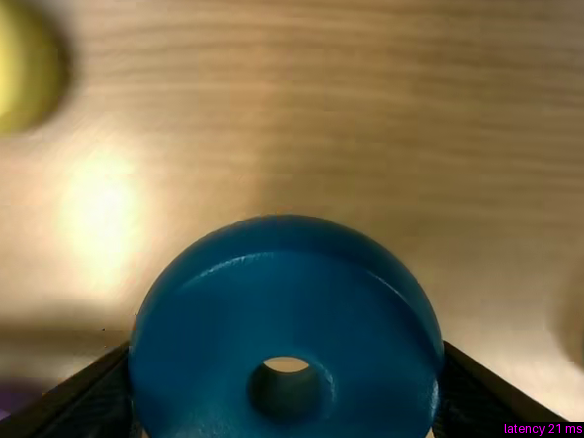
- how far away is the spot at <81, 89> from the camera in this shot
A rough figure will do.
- The camera is 13cm from the spot at <81, 89>.
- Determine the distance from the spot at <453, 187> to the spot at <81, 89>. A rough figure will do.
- I'd say 14cm.
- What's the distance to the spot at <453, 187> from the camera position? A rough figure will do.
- 15cm from the camera.
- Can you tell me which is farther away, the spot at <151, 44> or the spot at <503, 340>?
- The spot at <503, 340> is the more distant one.
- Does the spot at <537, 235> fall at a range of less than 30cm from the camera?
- yep
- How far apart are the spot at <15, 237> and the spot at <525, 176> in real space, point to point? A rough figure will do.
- About 20cm.
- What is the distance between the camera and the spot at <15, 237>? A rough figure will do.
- It's roughly 14cm from the lens.
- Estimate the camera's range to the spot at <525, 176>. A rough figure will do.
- 15cm from the camera.
